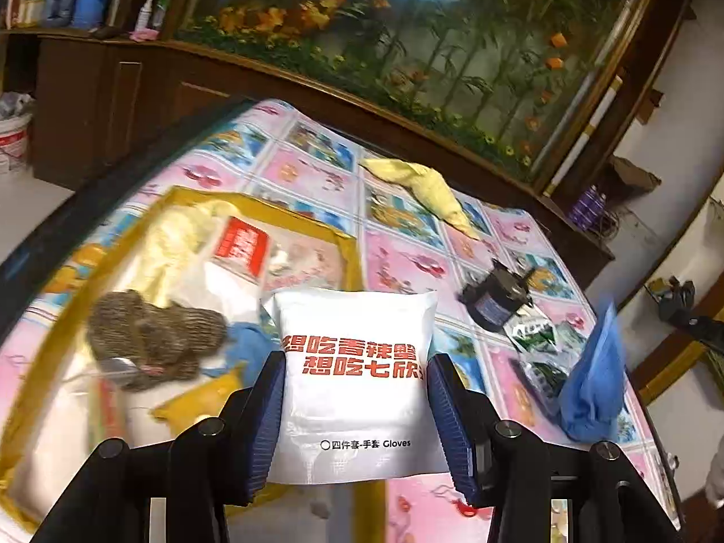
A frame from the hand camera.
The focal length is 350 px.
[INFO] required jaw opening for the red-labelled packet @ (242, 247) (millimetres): 38
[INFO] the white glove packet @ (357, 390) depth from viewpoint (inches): 4.4
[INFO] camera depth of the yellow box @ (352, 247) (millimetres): 329
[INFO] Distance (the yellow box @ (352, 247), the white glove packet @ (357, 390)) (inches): 8.9
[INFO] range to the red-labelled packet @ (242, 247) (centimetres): 26.0
